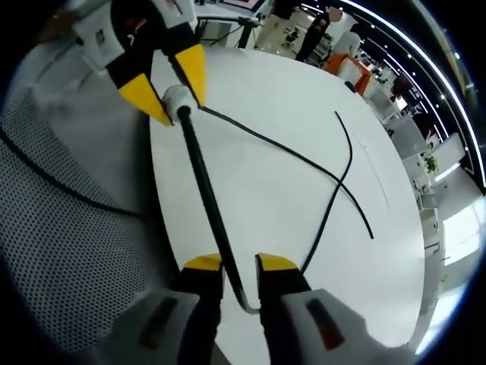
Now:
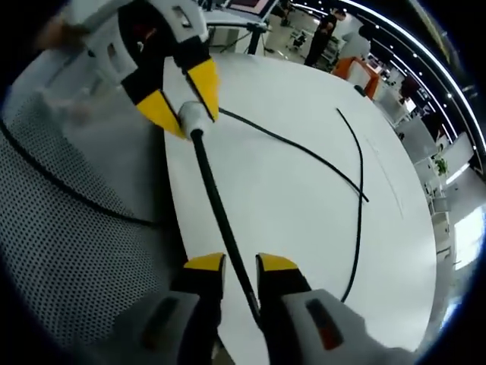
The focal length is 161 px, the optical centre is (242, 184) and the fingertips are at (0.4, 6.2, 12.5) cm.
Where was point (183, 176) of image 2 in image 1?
[167, 166]
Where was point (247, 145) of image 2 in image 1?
[233, 145]
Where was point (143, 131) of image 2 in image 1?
[129, 126]
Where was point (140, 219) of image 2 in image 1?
[126, 210]
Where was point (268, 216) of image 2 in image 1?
[253, 211]
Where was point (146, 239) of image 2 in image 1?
[133, 231]
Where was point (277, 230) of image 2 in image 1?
[263, 225]
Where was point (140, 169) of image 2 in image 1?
[126, 162]
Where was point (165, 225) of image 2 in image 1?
[149, 215]
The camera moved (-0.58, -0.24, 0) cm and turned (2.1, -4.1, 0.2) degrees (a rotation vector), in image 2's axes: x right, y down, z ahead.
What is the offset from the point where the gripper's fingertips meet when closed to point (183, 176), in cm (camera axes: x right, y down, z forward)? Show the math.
In image 1: (167, 166)
Lens distortion: small
With the camera's turn undone = (167, 166) rotated by (-2.1, 4.1, -0.2) degrees = (181, 173)
Disparity in y = 173 - 176 = -3 px, too small to triangulate
Depth by eye ≈ 21.4 cm
Right of the camera ≈ -8.3 cm
Down from the camera ≈ -1.2 cm
From the fingertips = (right, down, depth) - fingertips = (-8.3, -1.2, 21.4) - (0.4, 6.2, 12.5) = (-8.7, -7.4, 8.9) cm
If I closed now, would that point be between the fingertips? no
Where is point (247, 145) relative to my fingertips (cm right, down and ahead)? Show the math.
In image 1: (233, 145)
Lens distortion: small
With the camera's turn undone = (233, 145) rotated by (-2.1, 4.1, -0.2) degrees = (244, 151)
Disparity in y = 151 - 145 = 6 px, too small to triangulate
Depth by eye ≈ 26.2 cm
Right of the camera ≈ 0.7 cm
Down from the camera ≈ -6.5 cm
From the fingertips = (right, down, depth) - fingertips = (0.7, -6.5, 26.2) - (0.4, 6.2, 12.5) = (0.3, -12.7, 13.7) cm
If I closed now, would that point be between the fingertips? no
